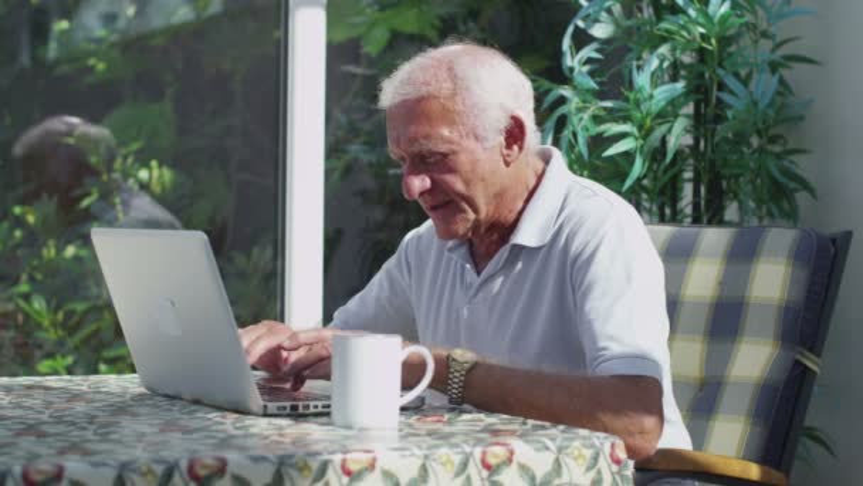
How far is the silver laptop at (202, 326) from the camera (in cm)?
250.6
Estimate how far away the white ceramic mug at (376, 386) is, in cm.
229.1
